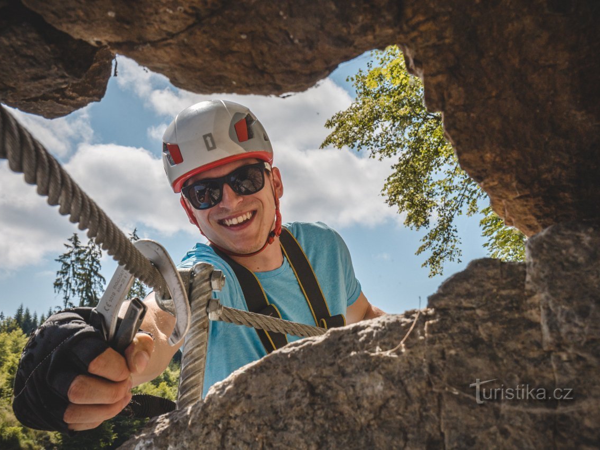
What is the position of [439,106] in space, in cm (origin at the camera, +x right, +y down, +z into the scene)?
(49, -42, 147)

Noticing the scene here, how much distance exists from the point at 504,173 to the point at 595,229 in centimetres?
33

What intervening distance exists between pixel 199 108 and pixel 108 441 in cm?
3879

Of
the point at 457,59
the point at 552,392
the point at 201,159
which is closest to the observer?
the point at 552,392

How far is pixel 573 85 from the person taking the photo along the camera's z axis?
1372 mm

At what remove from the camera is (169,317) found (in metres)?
2.75

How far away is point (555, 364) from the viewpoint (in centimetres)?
119

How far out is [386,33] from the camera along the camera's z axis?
1380mm

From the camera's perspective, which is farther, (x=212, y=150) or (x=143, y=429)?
(x=212, y=150)

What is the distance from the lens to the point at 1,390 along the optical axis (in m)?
35.1

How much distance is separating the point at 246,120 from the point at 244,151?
0.38 meters

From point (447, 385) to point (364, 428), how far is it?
0.94 ft

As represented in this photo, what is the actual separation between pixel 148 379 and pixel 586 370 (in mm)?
2350

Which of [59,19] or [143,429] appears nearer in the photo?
[59,19]

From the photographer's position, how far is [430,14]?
134 centimetres

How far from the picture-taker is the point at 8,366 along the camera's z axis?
39721mm

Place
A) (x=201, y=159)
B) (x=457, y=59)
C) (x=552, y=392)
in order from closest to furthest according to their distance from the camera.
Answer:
(x=552, y=392) → (x=457, y=59) → (x=201, y=159)

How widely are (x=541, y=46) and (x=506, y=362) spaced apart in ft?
3.27

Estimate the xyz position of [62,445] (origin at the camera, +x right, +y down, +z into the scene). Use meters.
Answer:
(-18.87, 17.47, 32.75)

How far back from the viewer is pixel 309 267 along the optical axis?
3.97 meters

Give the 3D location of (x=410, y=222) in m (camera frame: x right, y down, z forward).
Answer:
(3.27, -0.06, 12.40)

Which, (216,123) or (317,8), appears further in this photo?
(216,123)

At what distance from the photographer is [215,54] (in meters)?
1.35
